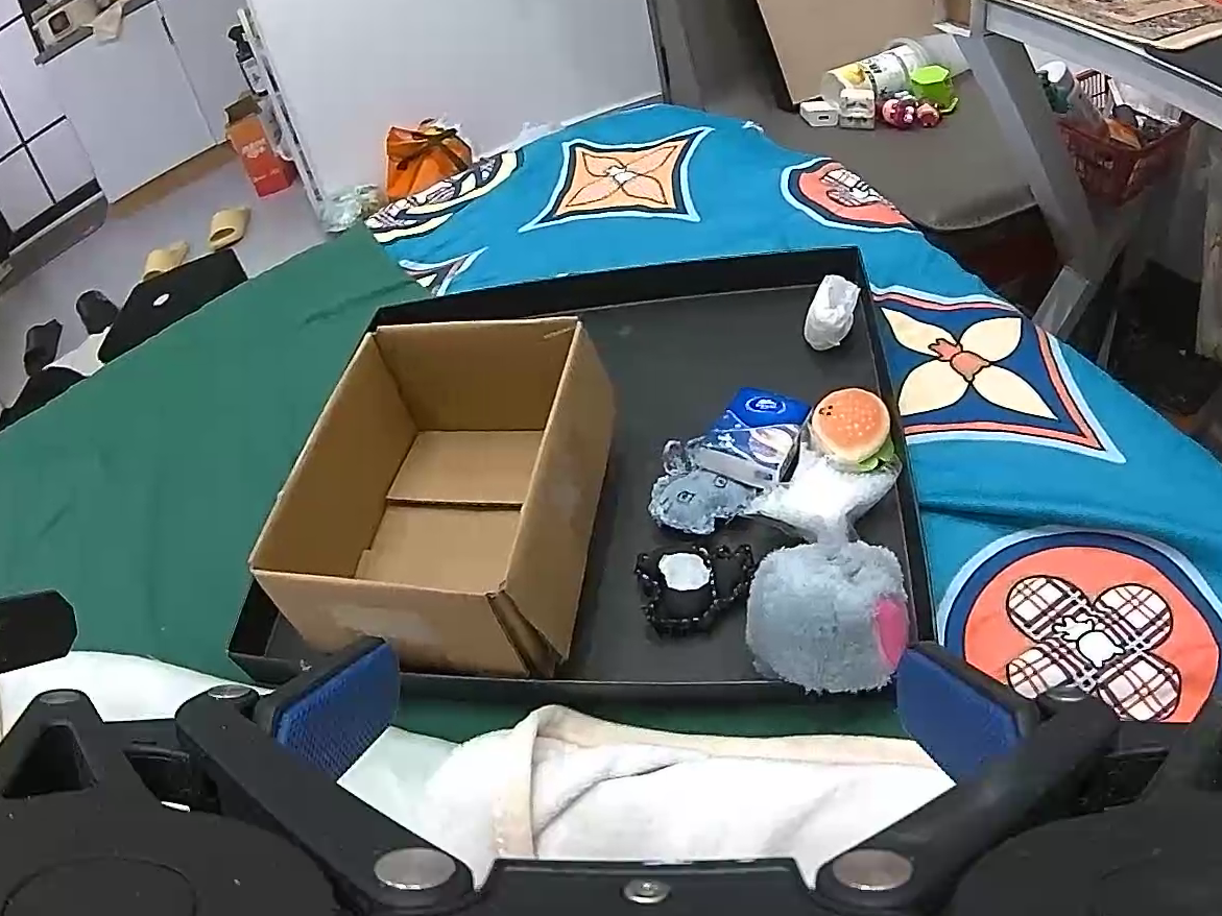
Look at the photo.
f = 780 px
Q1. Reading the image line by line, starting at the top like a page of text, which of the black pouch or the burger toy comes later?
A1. the black pouch

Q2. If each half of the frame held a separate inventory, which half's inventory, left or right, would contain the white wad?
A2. right

